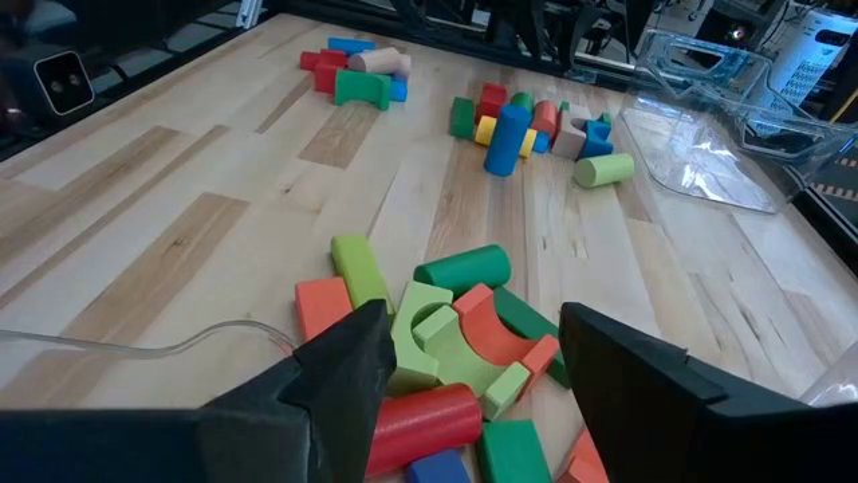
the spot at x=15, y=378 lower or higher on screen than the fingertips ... lower
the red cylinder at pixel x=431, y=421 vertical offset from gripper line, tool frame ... down 4 inches
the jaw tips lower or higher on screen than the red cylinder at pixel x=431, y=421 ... higher
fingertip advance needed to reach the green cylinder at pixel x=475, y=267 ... 7 inches
